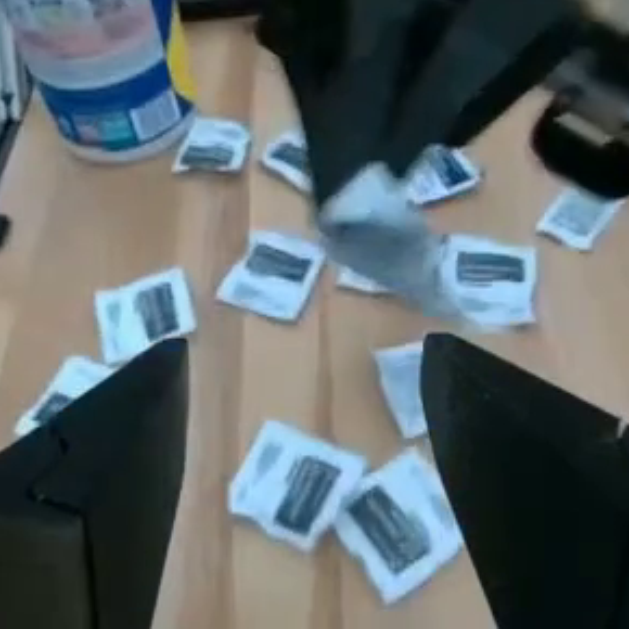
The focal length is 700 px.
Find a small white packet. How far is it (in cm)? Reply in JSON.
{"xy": [142, 306], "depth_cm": 40.9}
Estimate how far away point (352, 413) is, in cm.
34.9
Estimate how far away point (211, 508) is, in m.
0.330
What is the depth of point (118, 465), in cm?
6.6
